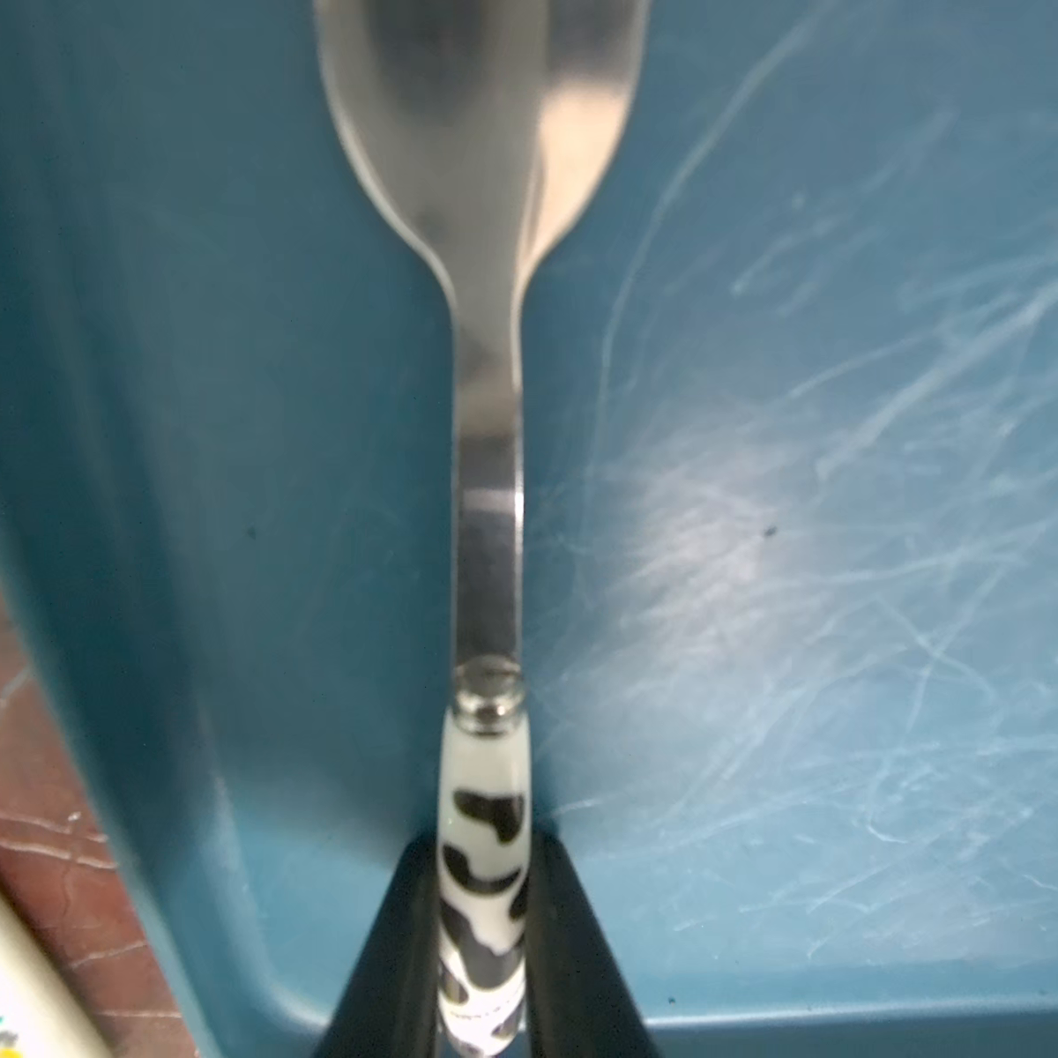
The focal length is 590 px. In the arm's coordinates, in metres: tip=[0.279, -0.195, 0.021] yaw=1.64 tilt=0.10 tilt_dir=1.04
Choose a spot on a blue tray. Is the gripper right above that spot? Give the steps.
Blue tray: pixel (916, 550)
Going straight down, the gripper lands at: (479, 860)
Gap right in the image ≈ 0.050 m
Gap up in the image ≈ 0.055 m
Image right, in the arm's axes = (cos(yaw), sin(yaw)) = (cos(1.64), sin(1.64)) = (-0.069, 0.998)
Image up, in the arm's axes = (-sin(yaw), cos(yaw)) = (-0.998, -0.069)
Move = gap right · image right + gap up · image up = 0.050 · (-0.069, 0.998) + 0.055 · (-0.998, -0.069) = (-0.058, 0.046) m
Target = tip + move = (0.279, -0.195) + (-0.058, 0.046) = (0.221, -0.149) m
Distance to move = √((-0.058)² + 0.046²) = 0.074 m
Lined up (within 0.02 m)? 0.074 ≥ 0.02, so no
